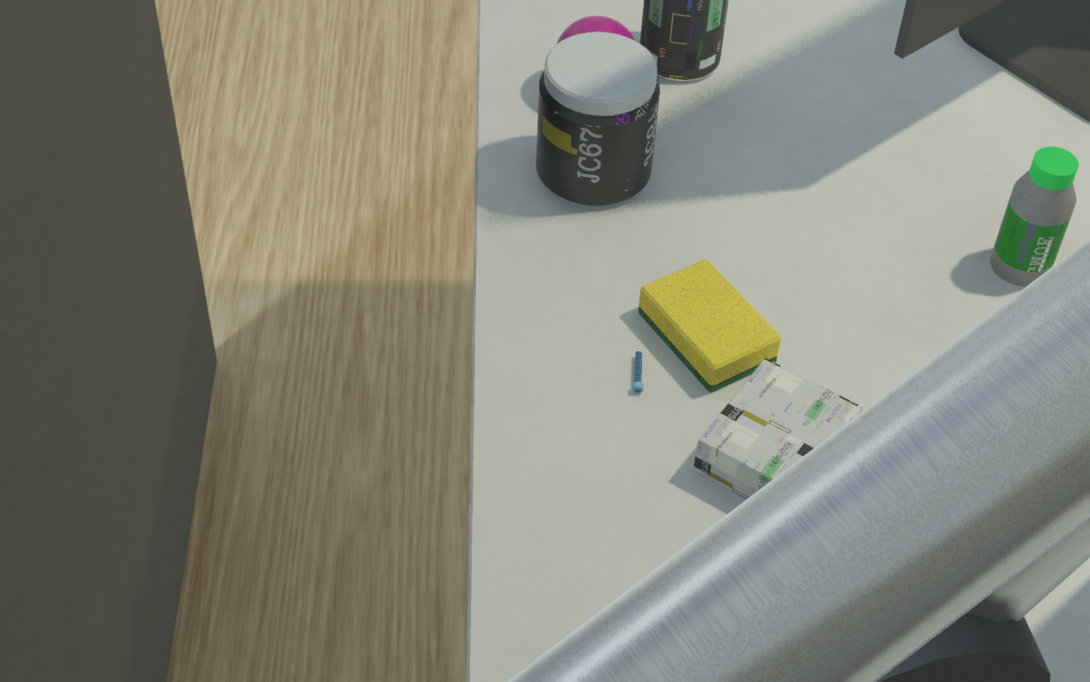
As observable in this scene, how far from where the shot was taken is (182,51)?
2450mm

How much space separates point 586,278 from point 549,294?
1.22 inches

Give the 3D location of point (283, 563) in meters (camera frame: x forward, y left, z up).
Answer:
(1.839, 0.292, -0.248)

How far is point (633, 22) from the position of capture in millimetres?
1364

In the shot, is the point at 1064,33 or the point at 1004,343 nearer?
the point at 1004,343

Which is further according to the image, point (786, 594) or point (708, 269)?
point (708, 269)

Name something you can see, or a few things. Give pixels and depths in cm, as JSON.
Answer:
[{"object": "bolt", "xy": [638, 374], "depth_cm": 109.3}, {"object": "bottle", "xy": [1036, 217], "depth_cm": 112.2}]

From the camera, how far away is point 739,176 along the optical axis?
48.79 inches

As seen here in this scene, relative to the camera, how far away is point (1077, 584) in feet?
3.274

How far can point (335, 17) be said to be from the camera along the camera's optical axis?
2519 millimetres

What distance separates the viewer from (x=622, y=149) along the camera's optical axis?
1168mm

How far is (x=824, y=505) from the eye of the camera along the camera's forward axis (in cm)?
58.9

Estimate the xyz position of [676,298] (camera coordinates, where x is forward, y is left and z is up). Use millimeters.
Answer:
(1114, -89, 29)

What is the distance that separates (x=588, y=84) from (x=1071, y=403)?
0.622 metres

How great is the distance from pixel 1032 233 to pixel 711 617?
2.093 feet

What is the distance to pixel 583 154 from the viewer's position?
116.9cm

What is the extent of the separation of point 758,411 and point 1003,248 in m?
0.248

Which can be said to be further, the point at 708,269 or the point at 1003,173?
the point at 1003,173
